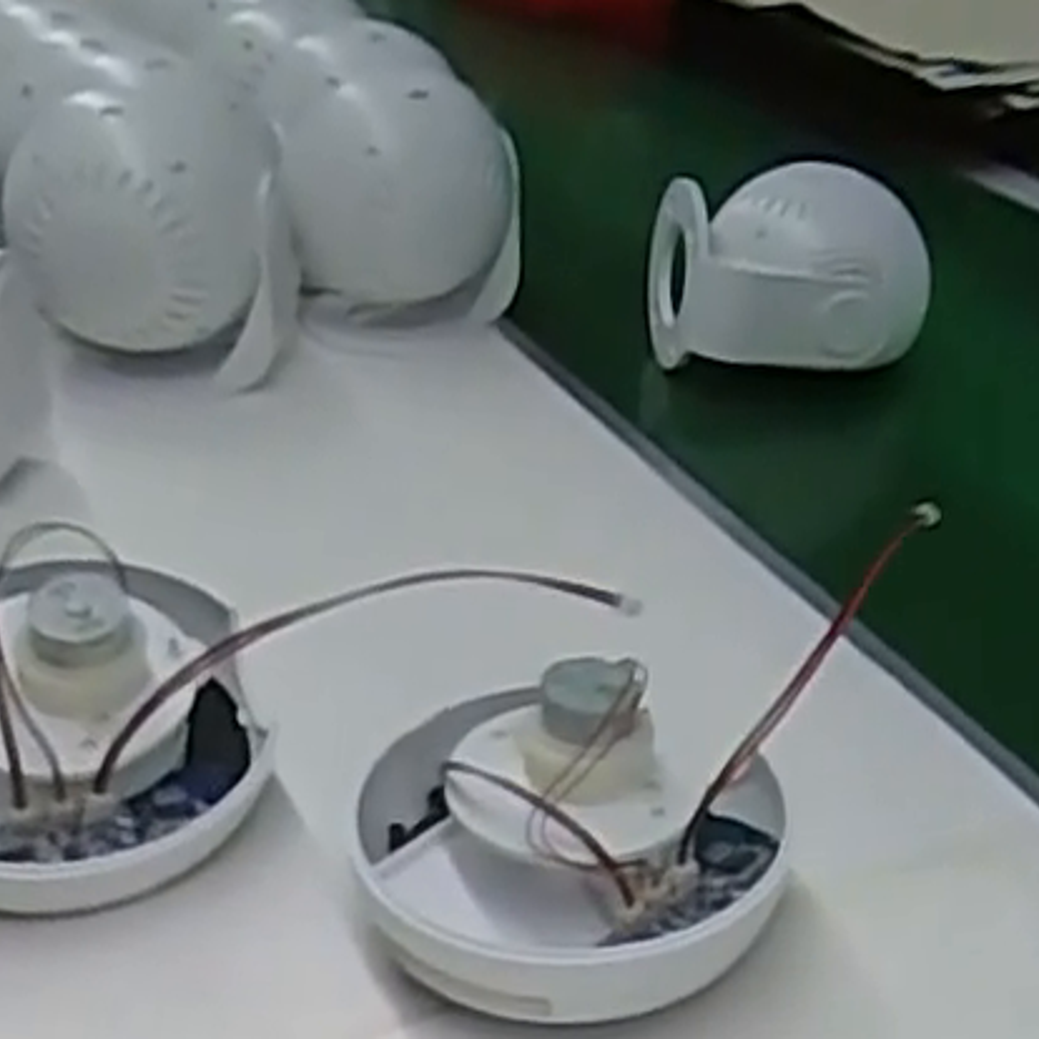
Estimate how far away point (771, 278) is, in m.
0.74
